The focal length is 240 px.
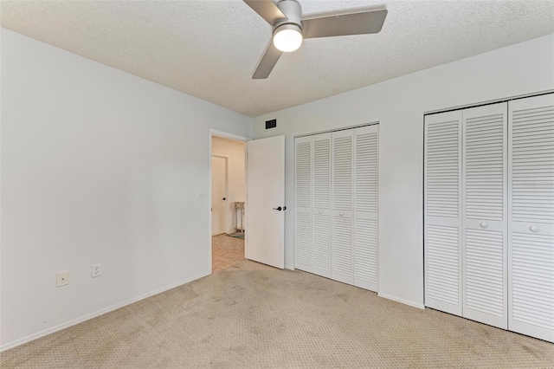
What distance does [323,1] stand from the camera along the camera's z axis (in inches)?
56.2

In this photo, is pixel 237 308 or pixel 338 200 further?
pixel 338 200

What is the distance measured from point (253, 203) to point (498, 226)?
2829 millimetres

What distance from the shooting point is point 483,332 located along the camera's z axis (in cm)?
192

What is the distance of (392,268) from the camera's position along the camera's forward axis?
2486 mm

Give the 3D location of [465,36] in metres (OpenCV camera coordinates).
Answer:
(1.43, -1.12, 1.79)

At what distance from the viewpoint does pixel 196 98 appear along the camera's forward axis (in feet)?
9.82

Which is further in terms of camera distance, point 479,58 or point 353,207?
point 353,207

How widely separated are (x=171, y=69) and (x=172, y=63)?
130 mm

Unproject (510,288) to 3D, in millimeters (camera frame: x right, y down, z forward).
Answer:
(1913, 848, 1928)

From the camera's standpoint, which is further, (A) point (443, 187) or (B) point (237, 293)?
(B) point (237, 293)

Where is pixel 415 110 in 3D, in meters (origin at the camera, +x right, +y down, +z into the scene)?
(1.39, -0.74, 2.35)

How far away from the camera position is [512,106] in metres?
1.92

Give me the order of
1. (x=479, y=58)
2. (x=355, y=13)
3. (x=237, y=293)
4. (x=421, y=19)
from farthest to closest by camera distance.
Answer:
(x=237, y=293) → (x=479, y=58) → (x=421, y=19) → (x=355, y=13)

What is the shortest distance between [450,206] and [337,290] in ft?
4.80

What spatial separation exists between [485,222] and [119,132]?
347cm

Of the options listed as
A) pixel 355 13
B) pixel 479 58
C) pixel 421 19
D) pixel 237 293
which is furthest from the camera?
pixel 237 293

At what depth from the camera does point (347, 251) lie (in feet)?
9.43

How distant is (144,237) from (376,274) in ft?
8.40

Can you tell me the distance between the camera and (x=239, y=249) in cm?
436

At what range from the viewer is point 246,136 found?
3.74 m

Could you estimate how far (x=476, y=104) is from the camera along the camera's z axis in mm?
2070

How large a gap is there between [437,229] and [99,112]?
338 cm
